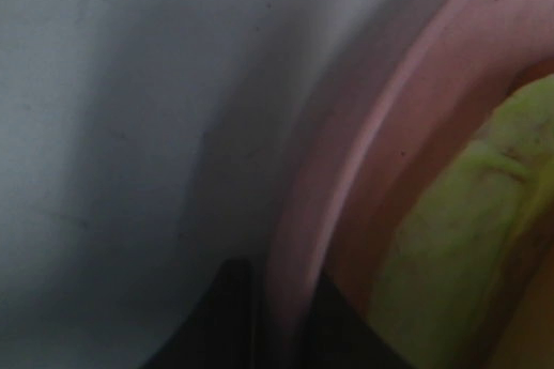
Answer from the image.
Compared with the fingertips, the sandwich at (x=458, y=257) sits off to the side by 4.3 cm right.
The pink round plate at (x=394, y=128) lies to the gripper's right.
The gripper-frame vertical offset from the gripper line to the sandwich at (x=458, y=257) comes out to 0.8 cm up.
To bring the jaws onto the pink round plate at (x=394, y=128) vertically in the wrist view, the gripper should travel 3.6 cm up.
The pink round plate at (x=394, y=128) lies ahead of the gripper tips, along the gripper axis, by 1.3 cm.
